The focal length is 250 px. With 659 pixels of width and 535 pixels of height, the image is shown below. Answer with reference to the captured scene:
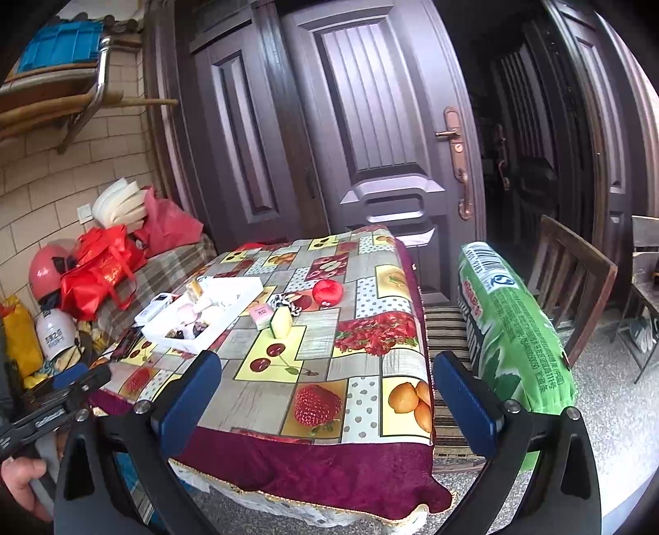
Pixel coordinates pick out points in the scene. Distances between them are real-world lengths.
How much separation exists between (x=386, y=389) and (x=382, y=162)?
1.05 meters

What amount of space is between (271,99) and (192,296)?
1009 millimetres

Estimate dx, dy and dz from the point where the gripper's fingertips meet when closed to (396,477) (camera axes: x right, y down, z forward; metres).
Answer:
(0.075, 0.181, 0.076)

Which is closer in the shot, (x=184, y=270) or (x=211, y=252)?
(x=184, y=270)

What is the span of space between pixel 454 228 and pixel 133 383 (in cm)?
138.2

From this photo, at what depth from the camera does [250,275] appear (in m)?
0.87

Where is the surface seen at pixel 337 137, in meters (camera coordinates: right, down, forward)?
(0.054, -0.675, 1.084)

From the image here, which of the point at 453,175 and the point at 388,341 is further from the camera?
the point at 453,175

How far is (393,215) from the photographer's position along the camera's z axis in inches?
46.87

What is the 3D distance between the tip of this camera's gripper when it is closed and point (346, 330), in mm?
360

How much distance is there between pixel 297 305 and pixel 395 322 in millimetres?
256

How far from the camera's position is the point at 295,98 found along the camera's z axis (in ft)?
3.00

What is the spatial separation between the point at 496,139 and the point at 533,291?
5.487 feet

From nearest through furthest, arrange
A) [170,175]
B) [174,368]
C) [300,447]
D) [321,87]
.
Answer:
1. [300,447]
2. [174,368]
3. [321,87]
4. [170,175]

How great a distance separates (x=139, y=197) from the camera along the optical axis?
34.33 inches

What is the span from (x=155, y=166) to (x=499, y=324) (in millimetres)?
1773

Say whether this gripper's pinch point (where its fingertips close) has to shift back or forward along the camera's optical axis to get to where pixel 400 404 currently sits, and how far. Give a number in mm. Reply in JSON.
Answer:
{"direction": "forward", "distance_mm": 164}

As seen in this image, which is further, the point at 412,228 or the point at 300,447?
the point at 412,228

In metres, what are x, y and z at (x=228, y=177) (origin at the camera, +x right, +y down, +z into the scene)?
(-0.555, -0.570, 1.285)

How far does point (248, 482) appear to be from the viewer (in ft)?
0.79

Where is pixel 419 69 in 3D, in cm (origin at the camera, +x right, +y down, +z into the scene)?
(43.0, -97.1, 82.0)

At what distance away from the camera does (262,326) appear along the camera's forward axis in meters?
0.54

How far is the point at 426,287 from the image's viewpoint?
4.321 ft

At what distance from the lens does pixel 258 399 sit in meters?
0.35

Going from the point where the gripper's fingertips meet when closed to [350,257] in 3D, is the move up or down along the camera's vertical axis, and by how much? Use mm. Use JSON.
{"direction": "up", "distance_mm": 102}

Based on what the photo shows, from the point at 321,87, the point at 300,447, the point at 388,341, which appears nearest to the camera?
the point at 300,447

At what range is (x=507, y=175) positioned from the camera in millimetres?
1521
